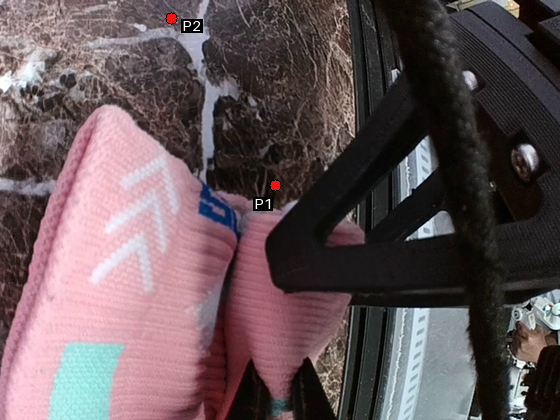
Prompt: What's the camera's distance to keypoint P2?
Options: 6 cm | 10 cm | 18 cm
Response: 10 cm

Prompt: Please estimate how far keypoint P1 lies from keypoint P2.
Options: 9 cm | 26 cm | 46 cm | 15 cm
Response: 9 cm

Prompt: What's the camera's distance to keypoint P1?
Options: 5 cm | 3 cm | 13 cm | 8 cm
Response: 13 cm

